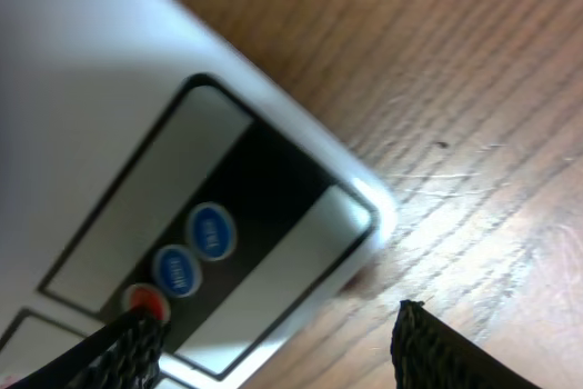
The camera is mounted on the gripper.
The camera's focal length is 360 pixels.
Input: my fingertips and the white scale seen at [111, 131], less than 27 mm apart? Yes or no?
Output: No.
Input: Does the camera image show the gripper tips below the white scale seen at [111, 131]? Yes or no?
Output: Yes.
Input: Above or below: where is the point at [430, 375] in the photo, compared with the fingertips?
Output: Below.
